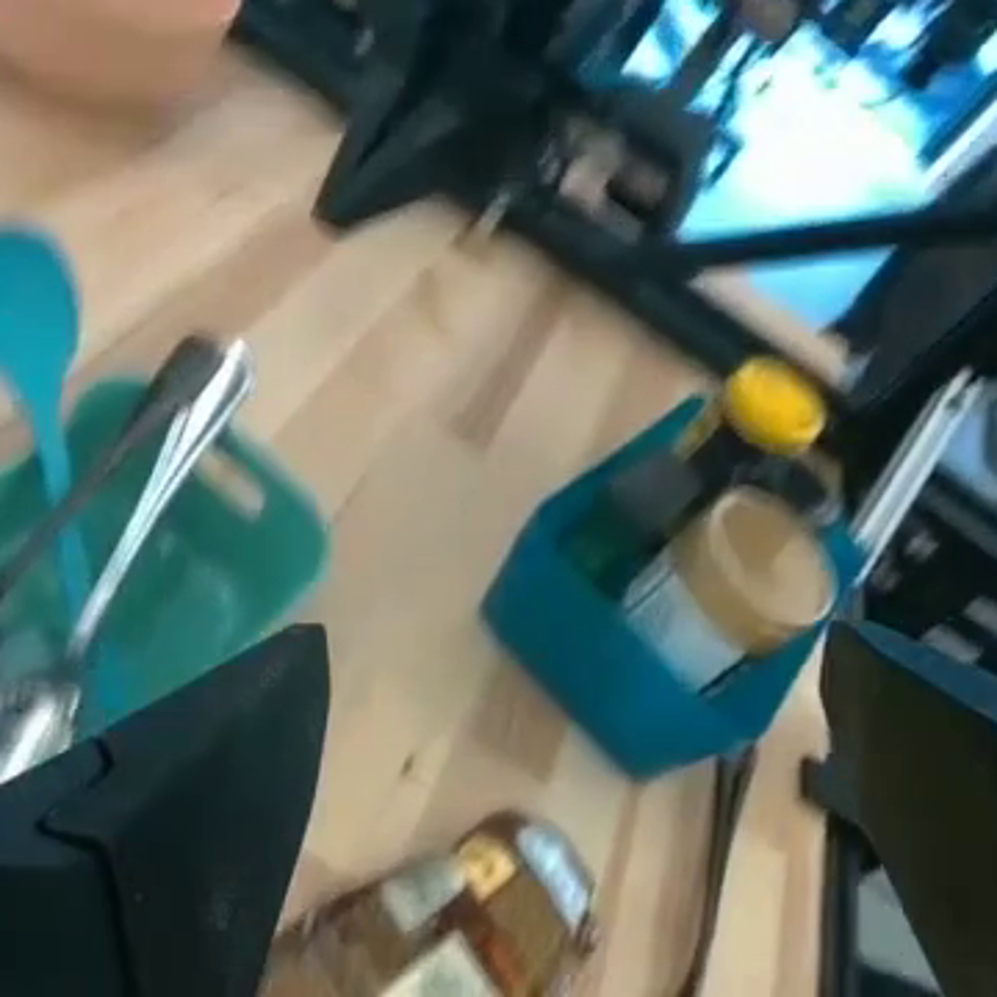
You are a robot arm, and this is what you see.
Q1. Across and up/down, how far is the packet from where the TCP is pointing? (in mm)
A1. left by 27 / down by 172

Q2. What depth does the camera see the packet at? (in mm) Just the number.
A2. 295

